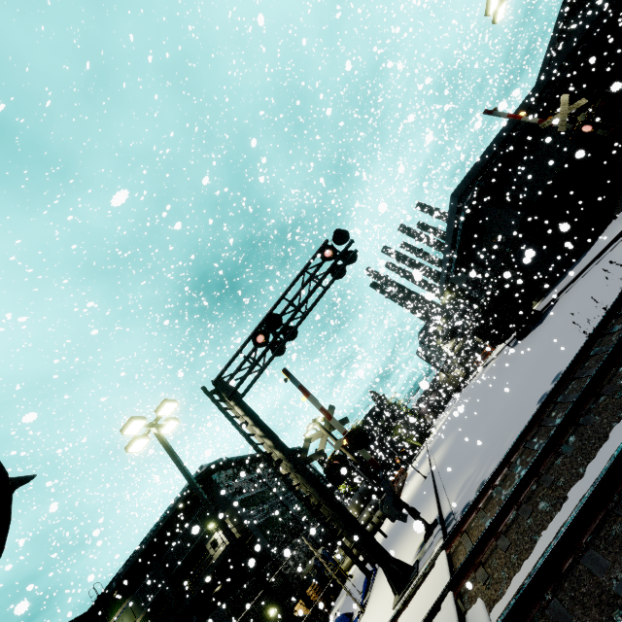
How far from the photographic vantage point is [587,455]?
16.6ft

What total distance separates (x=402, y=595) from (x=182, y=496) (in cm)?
2506

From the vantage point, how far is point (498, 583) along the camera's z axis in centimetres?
493

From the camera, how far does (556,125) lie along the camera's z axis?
12969 millimetres

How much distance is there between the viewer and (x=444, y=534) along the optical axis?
881cm

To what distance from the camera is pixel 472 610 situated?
4988 mm

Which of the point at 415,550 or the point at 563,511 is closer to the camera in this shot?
the point at 563,511

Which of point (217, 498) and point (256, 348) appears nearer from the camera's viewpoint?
point (256, 348)

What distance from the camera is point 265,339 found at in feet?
37.8

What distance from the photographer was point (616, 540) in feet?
10.6

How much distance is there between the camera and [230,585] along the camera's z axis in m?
24.5

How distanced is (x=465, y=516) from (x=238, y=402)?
25.7 feet

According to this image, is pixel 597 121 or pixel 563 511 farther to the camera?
pixel 597 121

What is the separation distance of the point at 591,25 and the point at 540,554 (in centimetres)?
4332

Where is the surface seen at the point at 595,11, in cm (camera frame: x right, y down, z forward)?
(2568, -2708, 2809)

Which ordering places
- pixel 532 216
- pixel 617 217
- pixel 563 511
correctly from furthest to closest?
pixel 532 216, pixel 617 217, pixel 563 511

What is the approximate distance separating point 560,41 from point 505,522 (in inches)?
2244

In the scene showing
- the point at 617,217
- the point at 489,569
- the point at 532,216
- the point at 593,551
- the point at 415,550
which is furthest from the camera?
the point at 532,216

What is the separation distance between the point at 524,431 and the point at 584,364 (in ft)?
7.44

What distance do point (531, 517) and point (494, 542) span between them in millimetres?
1069

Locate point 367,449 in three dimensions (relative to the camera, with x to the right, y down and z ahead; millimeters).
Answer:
(11711, 28528, 64062)

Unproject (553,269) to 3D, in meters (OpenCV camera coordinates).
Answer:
(21.94, -3.74, 28.14)

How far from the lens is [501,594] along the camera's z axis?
4719 mm
